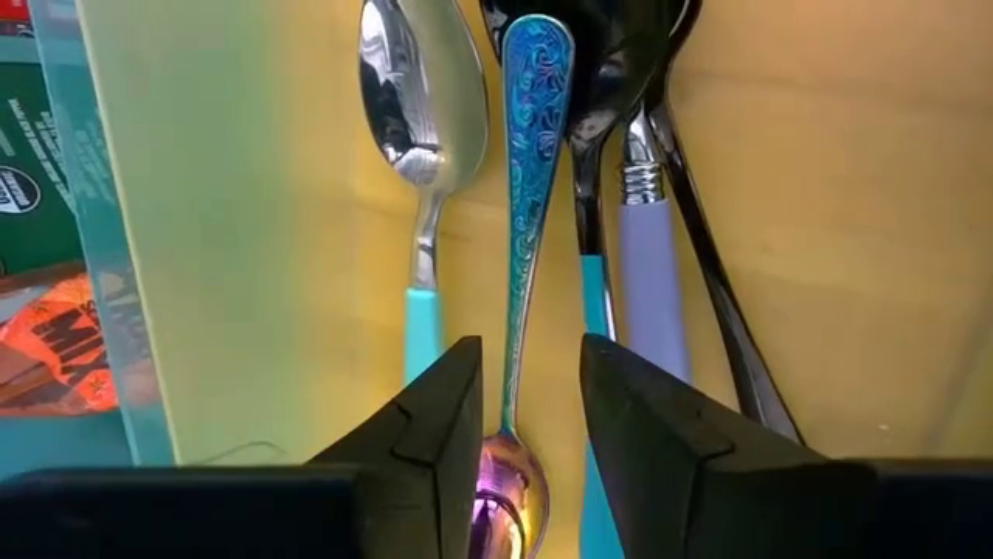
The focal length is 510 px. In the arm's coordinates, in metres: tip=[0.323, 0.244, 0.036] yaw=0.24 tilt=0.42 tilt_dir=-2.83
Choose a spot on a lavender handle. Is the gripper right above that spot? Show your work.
Lavender handle: at (652, 280)
Spot straight below the gripper: (579, 310)
Error right in the image ≈ 0.017 m
Error up in the image ≈ 0.009 m
Image right, in the arm's axes = (cos(yaw), sin(yaw)) = (cos(0.24), sin(0.24)) = (0.971, 0.238)
Image up, in the arm's axes = (-sin(yaw), cos(yaw)) = (-0.238, 0.971)
Move = error right * image right + error up * image up = 0.017 * (0.971, 0.238) + 0.009 * (-0.238, 0.971) = (0.014, 0.013) m
Target = tip + move = (0.323, 0.244) + (0.014, 0.013) = (0.337, 0.257) m
Length of the move = sqrt(0.014^2 + 0.013^2) = 0.019 m
Lined up (within 0.02 m)? 0.019 < 0.02, so yes
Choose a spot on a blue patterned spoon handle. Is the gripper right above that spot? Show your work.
Blue patterned spoon handle: at (532, 171)
Spot straight below the gripper: (579, 310)
Error right in the image ≈ -0.013 m
Error up in the image ≈ 0.036 m
Image right, in the arm's axes = (cos(yaw), sin(yaw)) = (cos(0.24), sin(0.24)) = (0.971, 0.238)
Image up, in the arm's axes = (-sin(yaw), cos(yaw)) = (-0.238, 0.971)
Move = error right * image right + error up * image up = -0.013 * (0.971, 0.238) + 0.036 * (-0.238, 0.971) = (-0.021, 0.032) m
Target = tip + move = (0.323, 0.244) + (-0.021, 0.032) = (0.302, 0.276) m
Length of the move = sqrt((-0.021)^2 + 0.032^2) = 0.038 m
Lined up (within 0.02 m)? 0.038 >= 0.02, so no
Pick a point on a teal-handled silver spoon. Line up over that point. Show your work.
Teal-handled silver spoon: at (415, 140)
Spot straight below the gripper: (579, 310)
Error right in the image ≈ -0.045 m
Error up in the image ≈ 0.042 m
Image right, in the arm's axes = (cos(yaw), sin(yaw)) = (cos(0.24), sin(0.24)) = (0.971, 0.238)
Image up, in the arm's axes = (-sin(yaw), cos(yaw)) = (-0.238, 0.971)
Move = error right * image right + error up * image up = -0.045 * (0.971, 0.238) + 0.042 * (-0.238, 0.971) = (-0.054, 0.030) m
Target = tip + move = (0.323, 0.244) + (-0.054, 0.030) = (0.269, 0.274) m
Length of the move = sqrt((-0.054)^2 + 0.030^2) = 0.062 m
Lined up before moving (within 0.02 m)? 0.062 >= 0.02, so no
